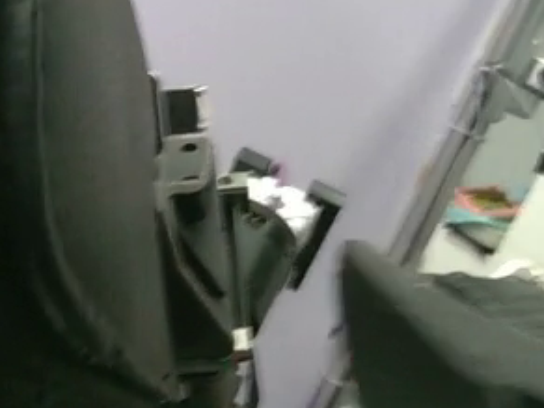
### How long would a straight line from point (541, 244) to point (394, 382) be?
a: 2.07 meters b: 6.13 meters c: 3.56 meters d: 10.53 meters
c

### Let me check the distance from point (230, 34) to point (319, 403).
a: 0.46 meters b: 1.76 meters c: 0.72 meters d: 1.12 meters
a

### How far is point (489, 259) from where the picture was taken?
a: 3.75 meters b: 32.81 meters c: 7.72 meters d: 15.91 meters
a

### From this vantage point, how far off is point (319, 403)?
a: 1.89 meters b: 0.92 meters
b

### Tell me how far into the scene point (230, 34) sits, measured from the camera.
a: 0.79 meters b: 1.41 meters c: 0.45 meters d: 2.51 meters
a

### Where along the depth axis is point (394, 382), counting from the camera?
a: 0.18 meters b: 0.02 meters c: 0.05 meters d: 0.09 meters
d

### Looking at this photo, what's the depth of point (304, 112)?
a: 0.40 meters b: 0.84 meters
b

